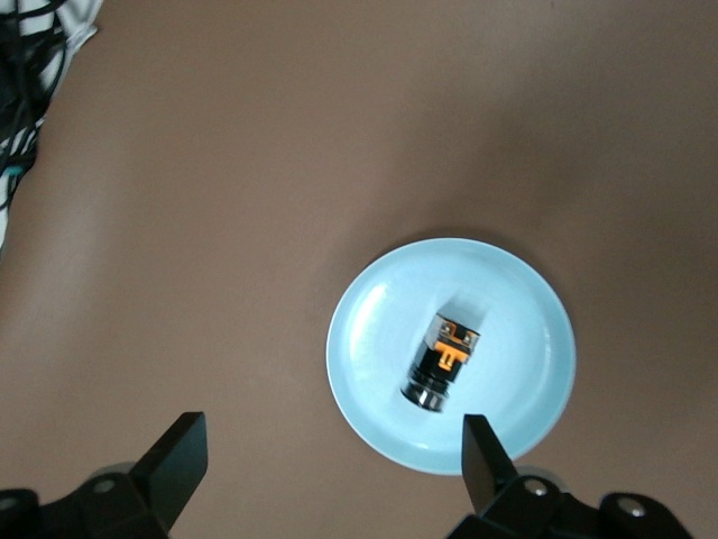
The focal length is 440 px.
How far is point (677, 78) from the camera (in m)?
0.30
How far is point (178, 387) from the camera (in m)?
0.38
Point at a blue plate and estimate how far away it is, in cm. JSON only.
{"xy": [517, 378], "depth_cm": 33.4}
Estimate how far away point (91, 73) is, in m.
0.35
